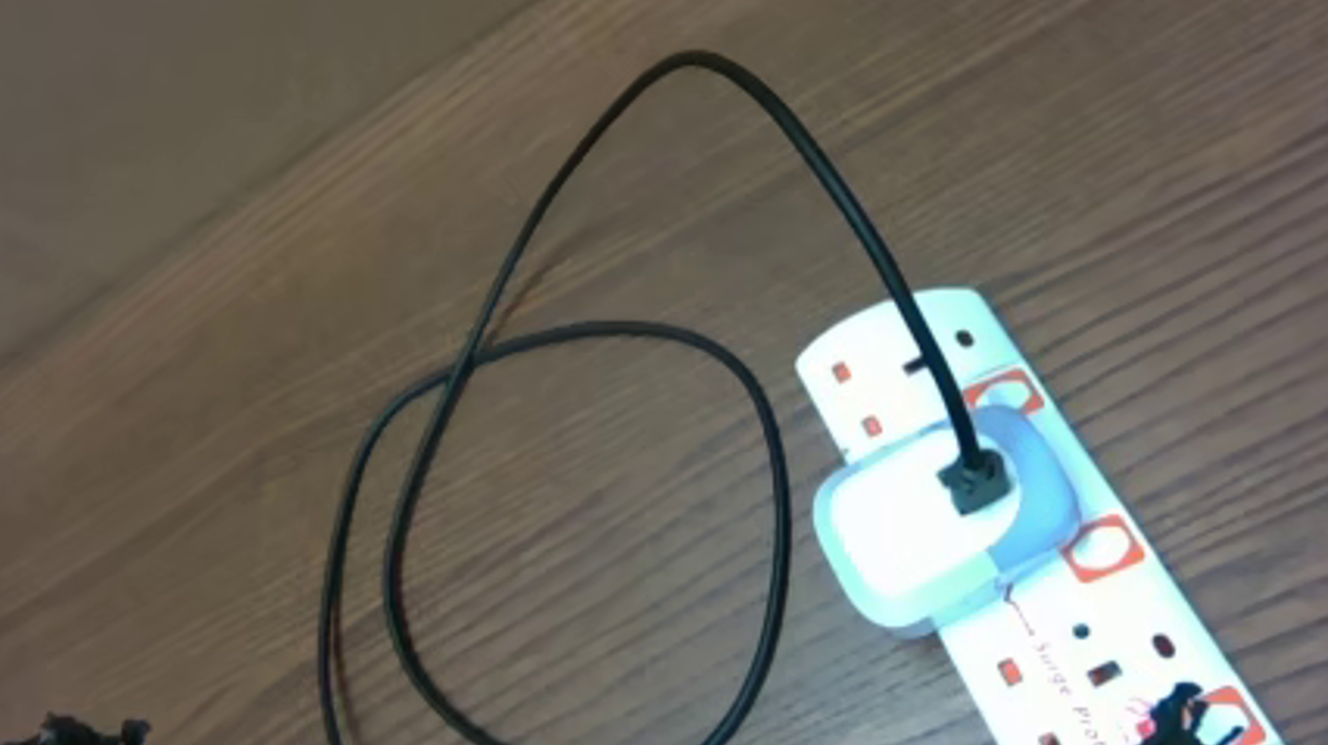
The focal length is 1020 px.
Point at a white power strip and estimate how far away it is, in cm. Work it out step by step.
Pixel: (1070, 631)
Opposite edges: (949, 650), (1135, 525)
Apparent size = √((1135 − 949)² + (650 − 525)²) = 224 px
Physical size ≈ 6.5 cm
Distance from the camera = focal length × physical size / apparent size = 1020 × 6.5 / 224 = 29.6 cm
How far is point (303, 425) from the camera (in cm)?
47.1
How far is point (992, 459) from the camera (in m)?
0.269
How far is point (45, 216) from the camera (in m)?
0.521
